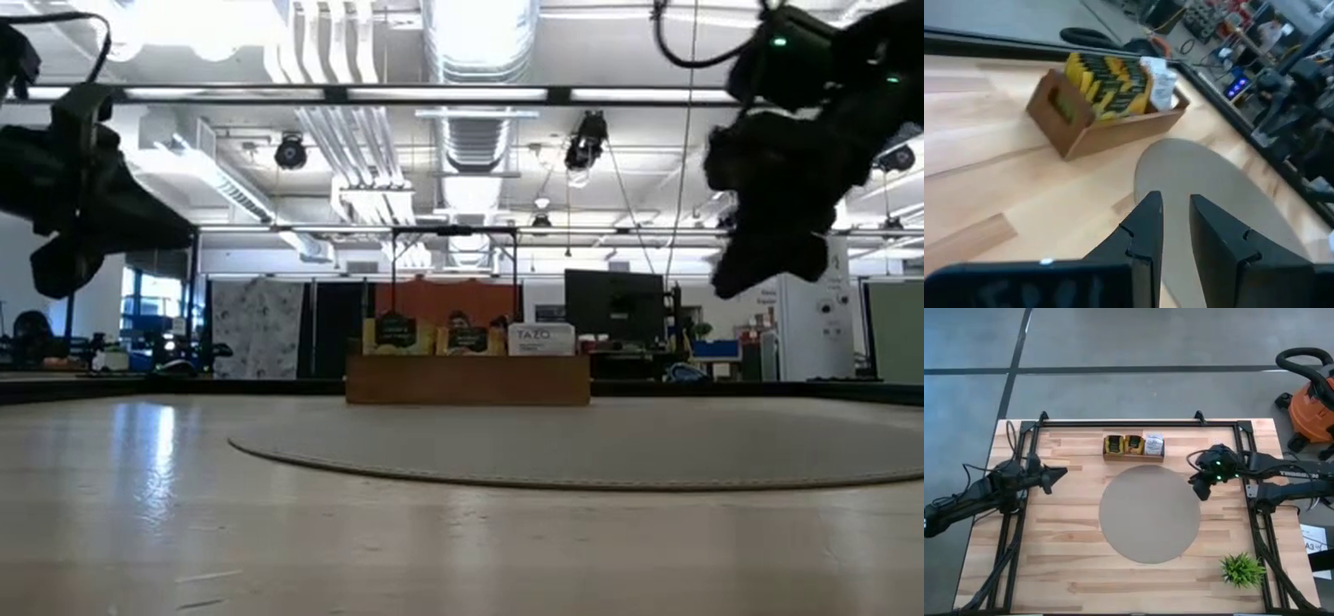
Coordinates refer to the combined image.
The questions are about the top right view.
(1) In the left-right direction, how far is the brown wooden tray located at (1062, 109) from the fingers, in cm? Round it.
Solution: 10 cm left.
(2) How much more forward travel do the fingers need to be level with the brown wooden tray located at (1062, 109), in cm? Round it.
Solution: 17 cm.
